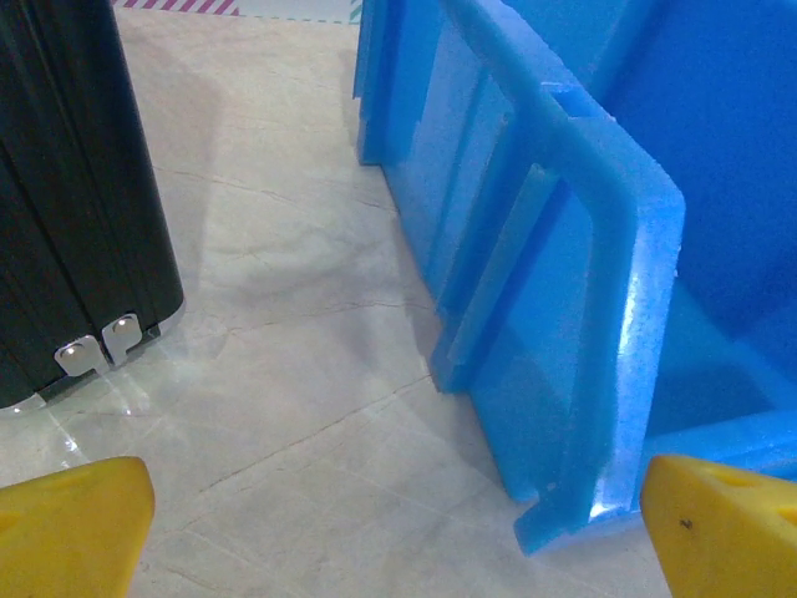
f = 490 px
<question>What do the fingertips have to move, sideways, up/down and forward/back, to reach the black ribbed bar located at (74, 186)? Reply in plain English.</question>
<answer>Head 0.070 metres to the left, 0.048 metres up and 0.039 metres forward.</answer>
